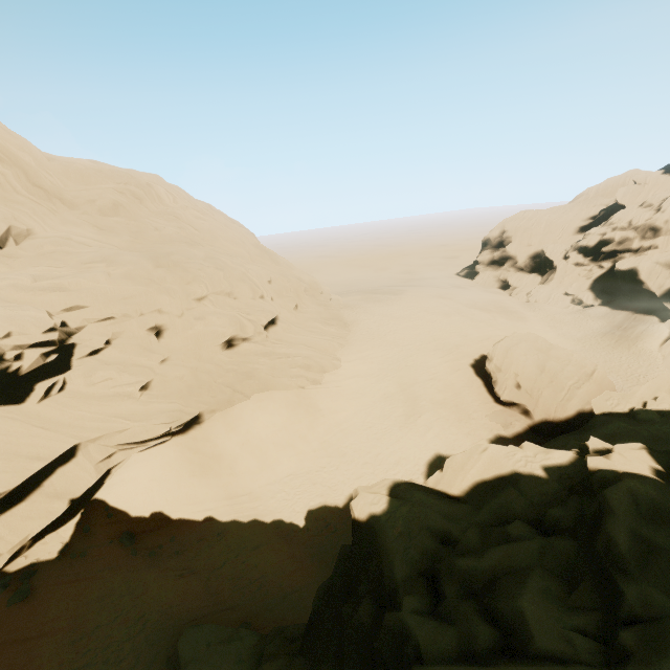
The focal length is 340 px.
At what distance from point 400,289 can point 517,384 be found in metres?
33.9

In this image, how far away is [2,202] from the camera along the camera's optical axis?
2091 cm

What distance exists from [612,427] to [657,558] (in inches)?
491

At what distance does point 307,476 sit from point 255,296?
1584 centimetres

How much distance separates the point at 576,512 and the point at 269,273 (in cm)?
3253

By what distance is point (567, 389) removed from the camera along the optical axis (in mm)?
26250

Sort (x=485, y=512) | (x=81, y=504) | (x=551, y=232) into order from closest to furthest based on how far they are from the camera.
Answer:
(x=485, y=512)
(x=81, y=504)
(x=551, y=232)

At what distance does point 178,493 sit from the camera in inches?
748

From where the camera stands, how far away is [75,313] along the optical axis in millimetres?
19359

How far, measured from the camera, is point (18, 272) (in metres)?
19.1

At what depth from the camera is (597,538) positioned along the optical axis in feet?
18.6

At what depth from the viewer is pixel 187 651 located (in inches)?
429

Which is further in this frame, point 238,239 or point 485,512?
point 238,239

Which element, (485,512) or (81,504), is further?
(81,504)

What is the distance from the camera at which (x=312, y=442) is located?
24875 millimetres

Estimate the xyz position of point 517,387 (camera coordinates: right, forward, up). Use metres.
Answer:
(15.41, 28.25, -4.46)

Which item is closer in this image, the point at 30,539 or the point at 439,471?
the point at 439,471

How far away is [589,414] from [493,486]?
75.4 feet

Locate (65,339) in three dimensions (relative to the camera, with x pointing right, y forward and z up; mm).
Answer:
(-14723, 18297, -257)

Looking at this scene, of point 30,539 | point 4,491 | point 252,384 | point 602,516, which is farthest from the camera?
point 252,384

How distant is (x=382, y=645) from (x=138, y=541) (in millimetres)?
15709

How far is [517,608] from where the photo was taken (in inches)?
217

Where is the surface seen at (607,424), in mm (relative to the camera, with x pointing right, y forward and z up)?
(12726, 15633, -4177)
